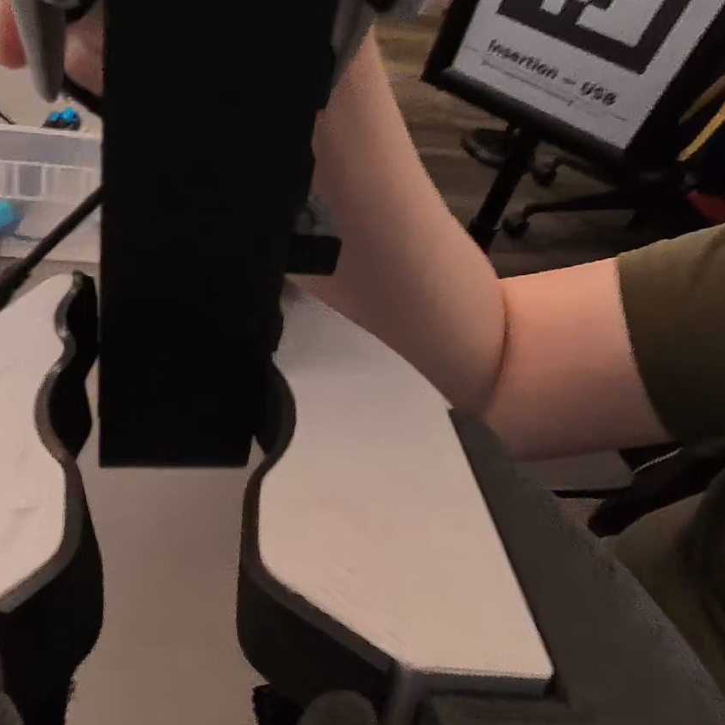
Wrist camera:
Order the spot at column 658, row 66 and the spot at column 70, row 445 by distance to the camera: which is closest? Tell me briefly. Looks like the spot at column 70, row 445.
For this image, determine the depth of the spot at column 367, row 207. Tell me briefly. The depth is 0.293 m.
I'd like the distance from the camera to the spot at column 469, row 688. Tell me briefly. Close to 0.068 m.
